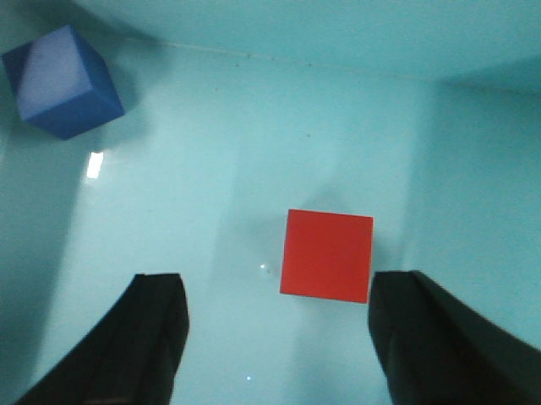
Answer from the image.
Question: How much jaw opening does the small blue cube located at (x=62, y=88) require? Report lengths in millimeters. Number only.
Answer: 47

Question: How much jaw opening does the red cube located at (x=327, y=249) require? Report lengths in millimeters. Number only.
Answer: 35

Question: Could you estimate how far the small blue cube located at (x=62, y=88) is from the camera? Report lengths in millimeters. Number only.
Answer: 193

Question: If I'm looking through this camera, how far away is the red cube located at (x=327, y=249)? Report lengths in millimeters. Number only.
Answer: 168

